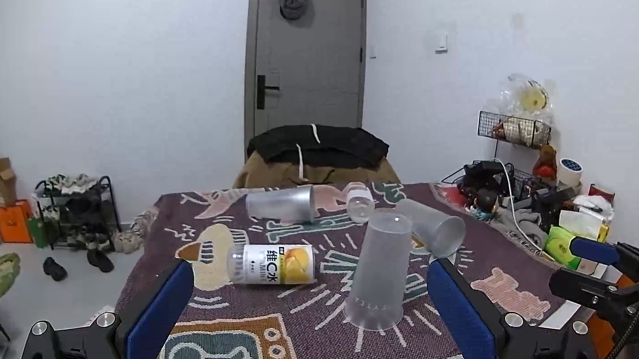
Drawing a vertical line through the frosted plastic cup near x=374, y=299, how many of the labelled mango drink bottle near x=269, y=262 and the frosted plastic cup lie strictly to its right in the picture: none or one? None
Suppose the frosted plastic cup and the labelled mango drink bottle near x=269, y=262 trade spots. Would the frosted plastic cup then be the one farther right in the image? No
